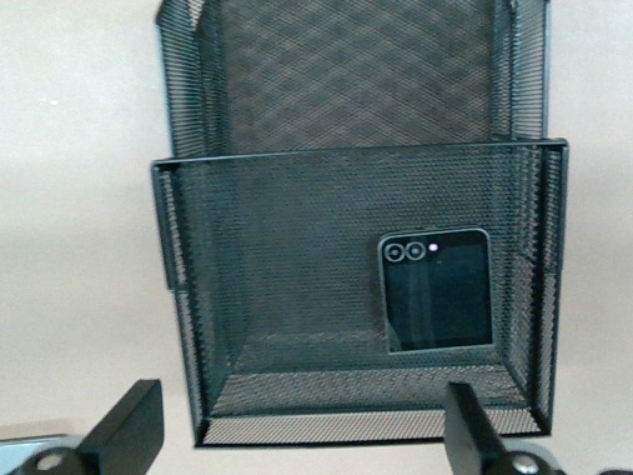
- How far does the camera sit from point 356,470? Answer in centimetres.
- about 51.9 cm
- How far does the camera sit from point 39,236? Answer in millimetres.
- about 473 mm
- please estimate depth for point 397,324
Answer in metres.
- about 0.324 m
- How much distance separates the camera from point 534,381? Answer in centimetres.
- about 33.8 cm
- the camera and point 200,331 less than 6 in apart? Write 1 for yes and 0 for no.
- 0
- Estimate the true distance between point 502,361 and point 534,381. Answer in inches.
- about 2.7 in
